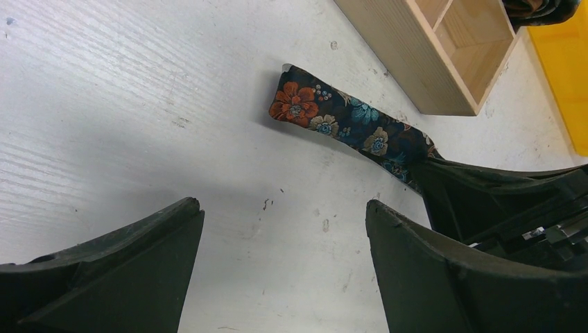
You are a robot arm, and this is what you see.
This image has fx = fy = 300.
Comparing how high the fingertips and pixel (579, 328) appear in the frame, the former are higher.
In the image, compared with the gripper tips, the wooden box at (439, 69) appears higher.
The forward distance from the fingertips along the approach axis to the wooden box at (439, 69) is 12.0 cm.
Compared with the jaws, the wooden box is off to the right.
